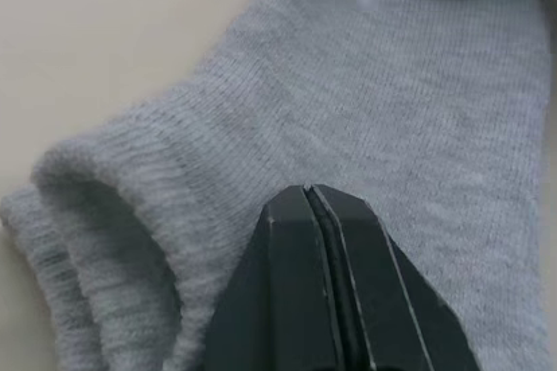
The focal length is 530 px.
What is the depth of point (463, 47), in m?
0.144
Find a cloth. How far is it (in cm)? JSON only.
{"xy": [390, 94], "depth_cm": 12.7}
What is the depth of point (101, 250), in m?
0.082
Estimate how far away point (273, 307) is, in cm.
6.1
